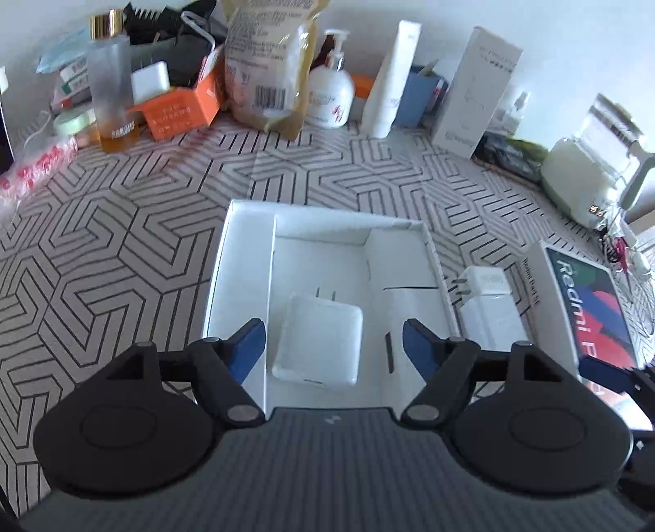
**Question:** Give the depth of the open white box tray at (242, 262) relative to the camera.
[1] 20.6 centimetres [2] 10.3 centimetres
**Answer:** [1]

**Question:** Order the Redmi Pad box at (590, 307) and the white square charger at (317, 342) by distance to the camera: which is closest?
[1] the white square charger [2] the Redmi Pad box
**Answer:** [1]

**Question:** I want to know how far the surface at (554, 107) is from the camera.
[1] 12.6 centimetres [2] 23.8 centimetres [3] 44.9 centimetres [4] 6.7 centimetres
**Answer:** [3]

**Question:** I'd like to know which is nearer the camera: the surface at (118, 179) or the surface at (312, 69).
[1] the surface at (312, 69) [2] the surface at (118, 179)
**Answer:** [2]

